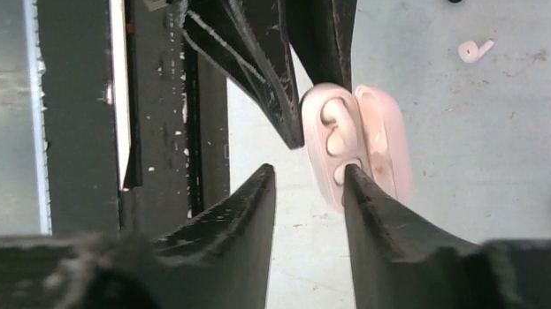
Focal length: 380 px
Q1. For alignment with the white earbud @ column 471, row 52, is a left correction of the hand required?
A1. no

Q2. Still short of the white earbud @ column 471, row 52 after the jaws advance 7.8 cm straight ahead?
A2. yes

